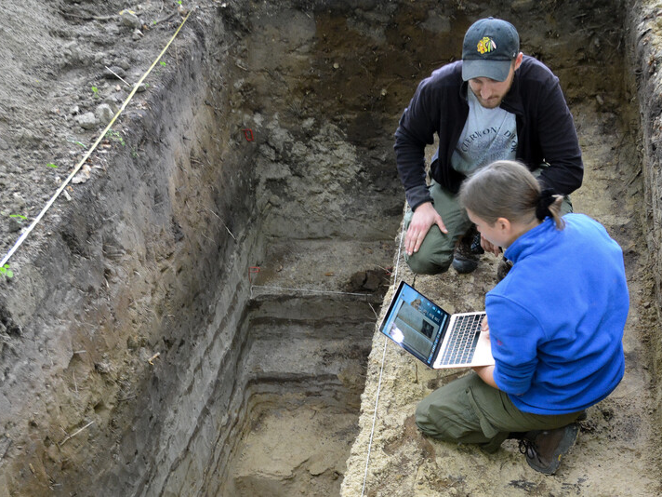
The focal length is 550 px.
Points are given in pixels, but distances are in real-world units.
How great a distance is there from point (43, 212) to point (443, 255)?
189 centimetres

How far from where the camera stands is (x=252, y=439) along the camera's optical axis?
4276mm

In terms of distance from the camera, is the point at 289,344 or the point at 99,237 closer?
the point at 99,237

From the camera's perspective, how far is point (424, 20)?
4075 millimetres

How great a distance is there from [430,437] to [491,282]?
0.98 metres

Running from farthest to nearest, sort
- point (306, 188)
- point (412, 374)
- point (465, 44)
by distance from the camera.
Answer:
point (306, 188)
point (412, 374)
point (465, 44)

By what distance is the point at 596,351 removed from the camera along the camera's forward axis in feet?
5.80

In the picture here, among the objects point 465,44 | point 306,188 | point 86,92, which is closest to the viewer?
point 465,44

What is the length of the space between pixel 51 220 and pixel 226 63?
217cm

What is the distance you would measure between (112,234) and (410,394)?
66.8 inches

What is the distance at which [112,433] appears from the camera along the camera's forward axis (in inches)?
110

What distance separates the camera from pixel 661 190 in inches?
102

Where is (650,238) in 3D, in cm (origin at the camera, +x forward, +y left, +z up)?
(281, -162, 5)

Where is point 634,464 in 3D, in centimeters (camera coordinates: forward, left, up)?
(221, -121, -86)

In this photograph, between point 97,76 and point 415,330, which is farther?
point 97,76

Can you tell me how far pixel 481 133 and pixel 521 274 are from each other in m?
0.96

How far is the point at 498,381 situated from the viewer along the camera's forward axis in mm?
1922

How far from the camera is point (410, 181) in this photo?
2735mm

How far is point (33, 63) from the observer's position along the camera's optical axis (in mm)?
3376

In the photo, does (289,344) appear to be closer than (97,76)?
No

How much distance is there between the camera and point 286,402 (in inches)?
177

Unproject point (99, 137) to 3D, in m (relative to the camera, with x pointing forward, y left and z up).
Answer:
(2.97, 1.24, 0.60)

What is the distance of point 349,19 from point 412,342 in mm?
2721
